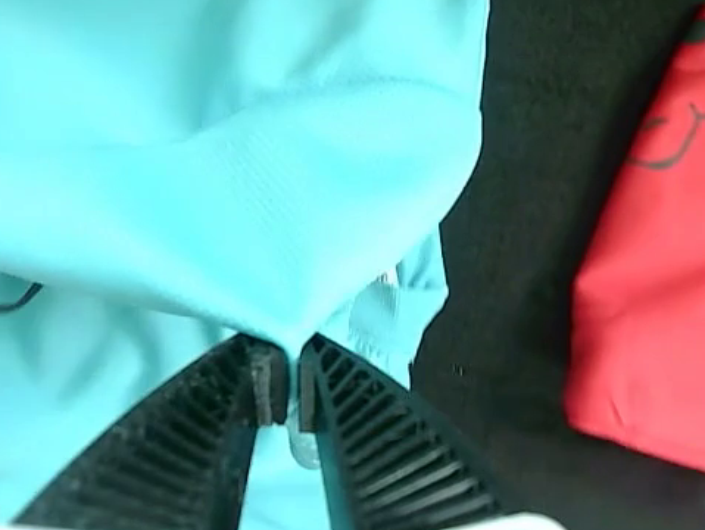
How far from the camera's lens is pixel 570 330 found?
0.24 metres

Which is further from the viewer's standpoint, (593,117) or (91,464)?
(593,117)

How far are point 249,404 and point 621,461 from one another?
18.9 cm

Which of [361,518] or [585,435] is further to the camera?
[585,435]

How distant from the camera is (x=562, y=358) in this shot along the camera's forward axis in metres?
0.24

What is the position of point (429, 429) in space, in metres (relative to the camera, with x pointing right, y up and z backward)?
(0.011, -0.025, -0.103)

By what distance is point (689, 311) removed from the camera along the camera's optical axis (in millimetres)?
213

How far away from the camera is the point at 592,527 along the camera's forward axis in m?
0.26

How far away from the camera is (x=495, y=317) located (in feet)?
0.78

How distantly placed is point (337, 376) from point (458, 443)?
0.03 m

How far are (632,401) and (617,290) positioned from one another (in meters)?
0.03

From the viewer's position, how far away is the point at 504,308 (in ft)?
0.78

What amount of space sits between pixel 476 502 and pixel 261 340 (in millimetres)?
56

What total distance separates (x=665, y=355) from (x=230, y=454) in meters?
0.16

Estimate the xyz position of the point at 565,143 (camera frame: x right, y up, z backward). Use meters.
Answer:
(0.070, 0.040, -0.225)

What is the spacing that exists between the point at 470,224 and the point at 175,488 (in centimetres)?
15.9

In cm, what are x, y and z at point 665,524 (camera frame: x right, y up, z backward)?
(11.7, -9.7, -26.4)

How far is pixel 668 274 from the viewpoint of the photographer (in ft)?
0.71

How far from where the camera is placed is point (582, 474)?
257mm

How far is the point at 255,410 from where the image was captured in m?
0.12

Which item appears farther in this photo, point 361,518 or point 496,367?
point 496,367
